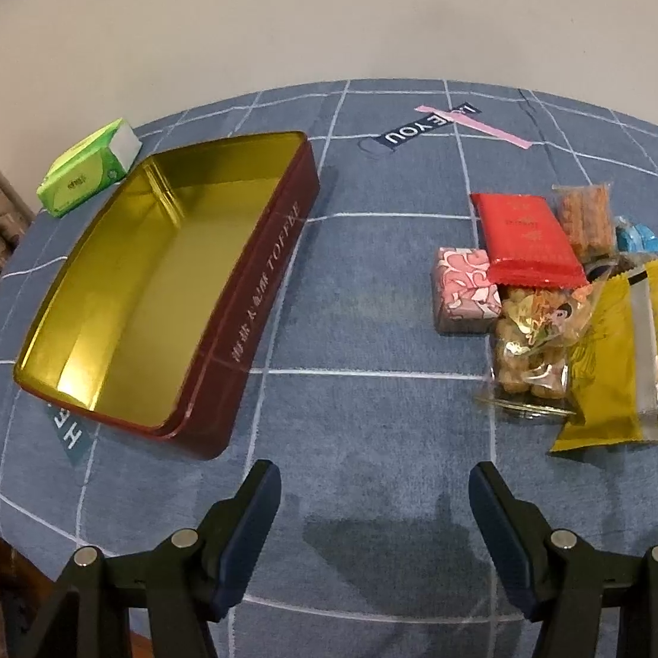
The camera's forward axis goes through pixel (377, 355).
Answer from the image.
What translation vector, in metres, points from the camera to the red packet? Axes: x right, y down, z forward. (0.097, -0.082, 0.203)
